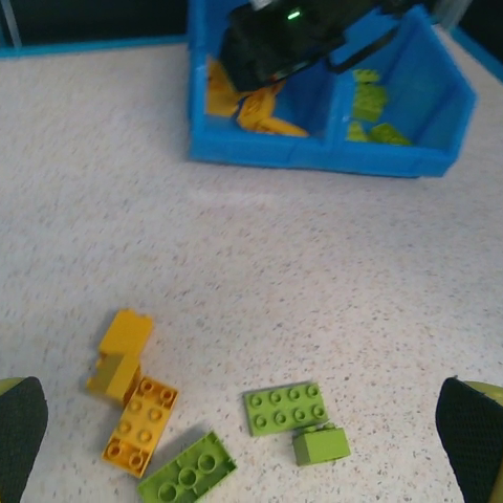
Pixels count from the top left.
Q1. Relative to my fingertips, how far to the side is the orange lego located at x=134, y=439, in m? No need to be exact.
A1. Left by 0.08 m.

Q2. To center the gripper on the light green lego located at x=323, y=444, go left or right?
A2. Right.

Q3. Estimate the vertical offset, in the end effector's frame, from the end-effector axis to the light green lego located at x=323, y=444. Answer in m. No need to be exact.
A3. Down by 0.19 m.

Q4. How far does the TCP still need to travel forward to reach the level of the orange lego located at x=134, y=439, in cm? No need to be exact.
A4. 13 cm.

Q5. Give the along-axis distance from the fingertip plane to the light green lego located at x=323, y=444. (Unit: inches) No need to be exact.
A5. 5 in.

